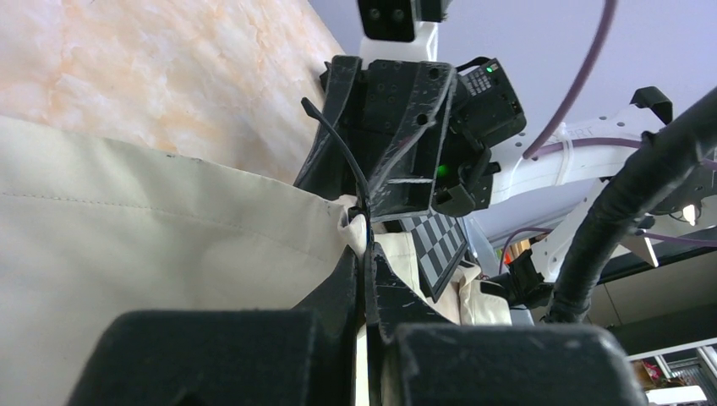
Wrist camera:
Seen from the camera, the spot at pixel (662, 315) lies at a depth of 2918 mm.
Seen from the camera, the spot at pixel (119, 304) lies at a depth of 143 mm.
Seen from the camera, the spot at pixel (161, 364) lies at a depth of 31 mm.
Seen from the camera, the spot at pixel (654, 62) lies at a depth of 668 mm.
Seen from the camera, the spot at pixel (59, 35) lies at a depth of 181 mm.
